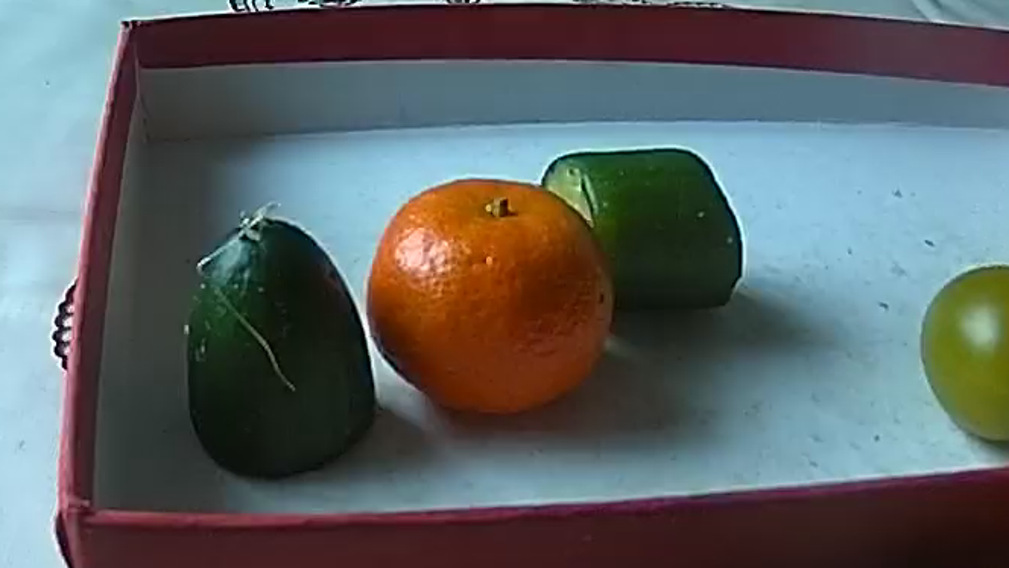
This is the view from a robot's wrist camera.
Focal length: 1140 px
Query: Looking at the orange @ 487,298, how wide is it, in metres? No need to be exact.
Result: 0.04 metres
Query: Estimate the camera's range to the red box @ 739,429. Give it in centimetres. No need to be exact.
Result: 20 centimetres
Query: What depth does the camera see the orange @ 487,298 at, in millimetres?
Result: 184 millimetres
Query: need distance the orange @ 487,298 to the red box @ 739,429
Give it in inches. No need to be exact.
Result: 2 inches
